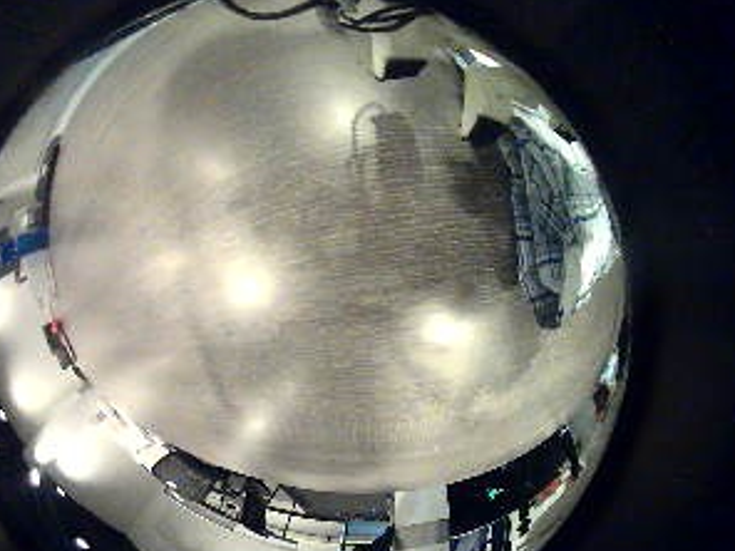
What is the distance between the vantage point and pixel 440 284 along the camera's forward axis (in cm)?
9.1

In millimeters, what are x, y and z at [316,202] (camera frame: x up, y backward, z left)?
(33, -80, 20)

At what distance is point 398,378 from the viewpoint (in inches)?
3.91

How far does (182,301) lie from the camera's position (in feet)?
0.26

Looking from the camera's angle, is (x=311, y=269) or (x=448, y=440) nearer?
(x=311, y=269)

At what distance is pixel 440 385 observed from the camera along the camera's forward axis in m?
0.10

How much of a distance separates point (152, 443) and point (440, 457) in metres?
2.18

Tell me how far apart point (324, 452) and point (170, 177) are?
0.789 ft

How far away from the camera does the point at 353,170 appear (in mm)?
79

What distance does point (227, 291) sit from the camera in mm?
82

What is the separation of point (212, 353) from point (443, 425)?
178mm

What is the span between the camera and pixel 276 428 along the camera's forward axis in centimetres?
10.3

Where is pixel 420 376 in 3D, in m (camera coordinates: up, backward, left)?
(-0.055, -0.100, -0.034)

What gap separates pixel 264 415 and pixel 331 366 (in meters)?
0.08

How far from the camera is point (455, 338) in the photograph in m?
0.10

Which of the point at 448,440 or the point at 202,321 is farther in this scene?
the point at 448,440

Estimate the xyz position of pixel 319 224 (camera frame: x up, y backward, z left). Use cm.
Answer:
(2.3, -8.2, 2.0)

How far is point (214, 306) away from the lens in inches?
3.25

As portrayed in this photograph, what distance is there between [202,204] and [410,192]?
0.341ft

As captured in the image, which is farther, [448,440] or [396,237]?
[448,440]
